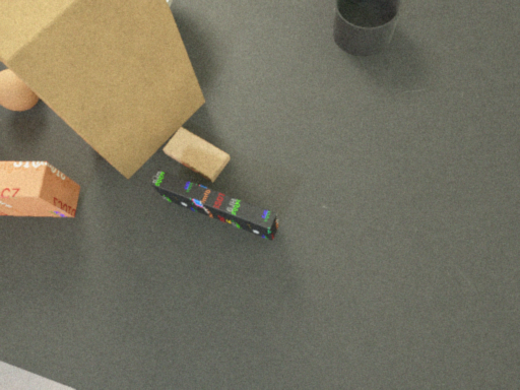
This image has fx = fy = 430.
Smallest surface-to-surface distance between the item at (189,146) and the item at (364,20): 0.157 meters
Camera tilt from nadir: 19°
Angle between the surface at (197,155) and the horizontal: 0°
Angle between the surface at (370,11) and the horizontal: 0°
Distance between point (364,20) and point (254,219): 0.237 meters
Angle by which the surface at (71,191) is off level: 90°
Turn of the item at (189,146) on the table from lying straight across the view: 34°
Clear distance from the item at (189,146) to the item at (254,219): 0.016 meters
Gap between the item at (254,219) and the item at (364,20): 0.187 meters
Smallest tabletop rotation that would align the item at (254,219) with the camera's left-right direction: 22°
